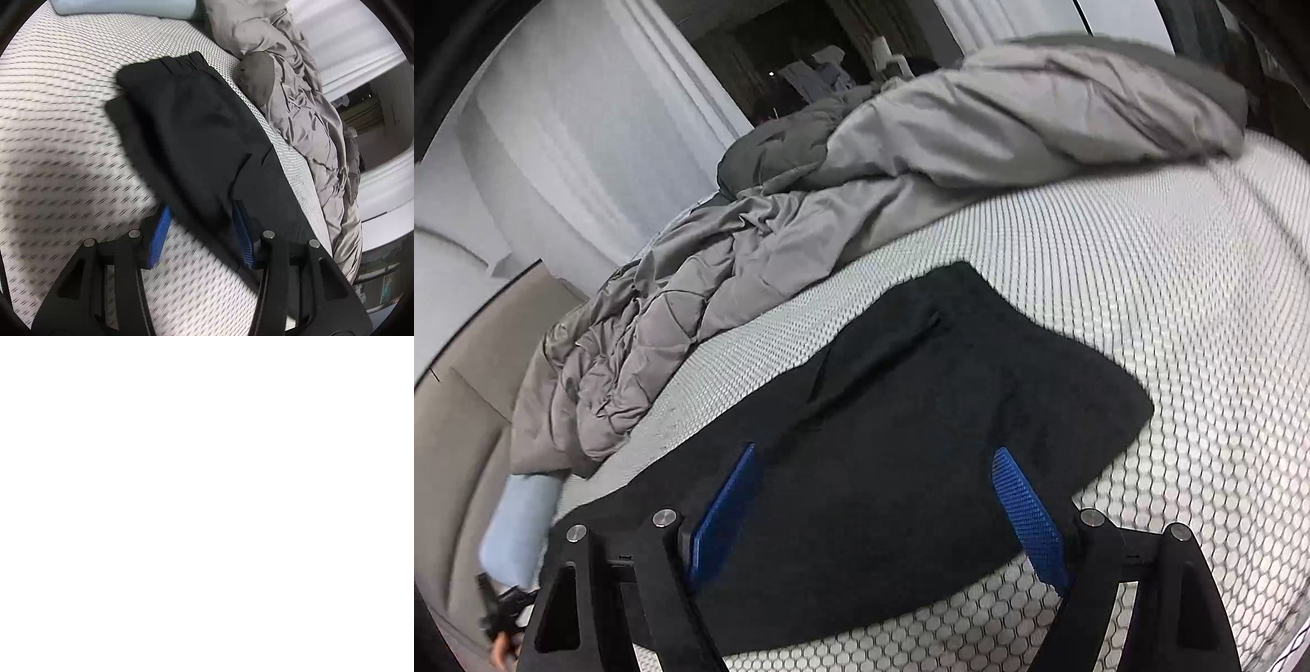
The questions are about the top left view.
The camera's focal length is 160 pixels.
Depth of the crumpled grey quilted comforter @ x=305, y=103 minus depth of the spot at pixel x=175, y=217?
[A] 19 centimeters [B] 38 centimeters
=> [B] 38 centimeters
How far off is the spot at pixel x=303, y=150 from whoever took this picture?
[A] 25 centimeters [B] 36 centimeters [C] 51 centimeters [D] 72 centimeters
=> [C] 51 centimeters
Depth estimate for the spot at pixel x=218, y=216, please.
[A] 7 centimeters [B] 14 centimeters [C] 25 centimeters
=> [B] 14 centimeters
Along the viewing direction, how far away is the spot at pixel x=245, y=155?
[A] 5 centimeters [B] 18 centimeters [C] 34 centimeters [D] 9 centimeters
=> [B] 18 centimeters
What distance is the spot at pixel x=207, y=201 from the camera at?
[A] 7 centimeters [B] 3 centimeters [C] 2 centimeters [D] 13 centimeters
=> [D] 13 centimeters
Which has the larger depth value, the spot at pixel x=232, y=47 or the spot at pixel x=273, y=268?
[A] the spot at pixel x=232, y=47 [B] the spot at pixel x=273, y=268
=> [A] the spot at pixel x=232, y=47
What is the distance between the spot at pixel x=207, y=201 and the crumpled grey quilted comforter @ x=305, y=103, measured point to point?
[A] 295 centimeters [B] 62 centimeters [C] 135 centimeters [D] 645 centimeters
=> [B] 62 centimeters
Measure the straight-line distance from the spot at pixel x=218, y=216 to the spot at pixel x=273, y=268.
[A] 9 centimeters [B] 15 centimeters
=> [A] 9 centimeters
